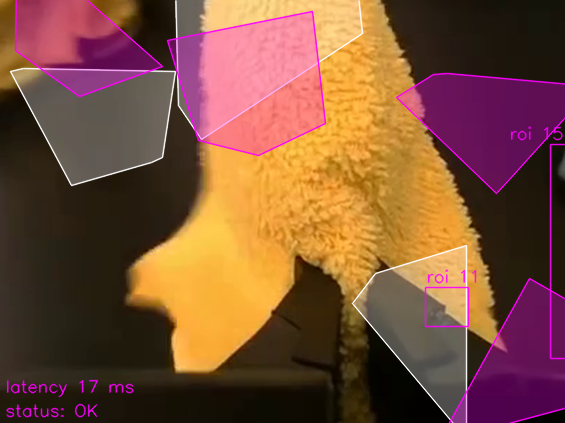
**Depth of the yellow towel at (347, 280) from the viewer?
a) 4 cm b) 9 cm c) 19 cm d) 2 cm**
b

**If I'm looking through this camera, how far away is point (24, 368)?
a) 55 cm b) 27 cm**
b

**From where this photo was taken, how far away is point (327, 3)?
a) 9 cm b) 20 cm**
a

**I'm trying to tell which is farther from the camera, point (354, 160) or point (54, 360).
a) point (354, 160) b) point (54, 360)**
b

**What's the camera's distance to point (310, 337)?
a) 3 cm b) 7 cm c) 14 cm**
b

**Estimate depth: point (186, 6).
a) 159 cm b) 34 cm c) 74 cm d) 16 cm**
b

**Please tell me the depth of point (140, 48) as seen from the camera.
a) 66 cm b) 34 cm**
b

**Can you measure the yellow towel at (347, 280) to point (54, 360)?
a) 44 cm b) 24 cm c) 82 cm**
b

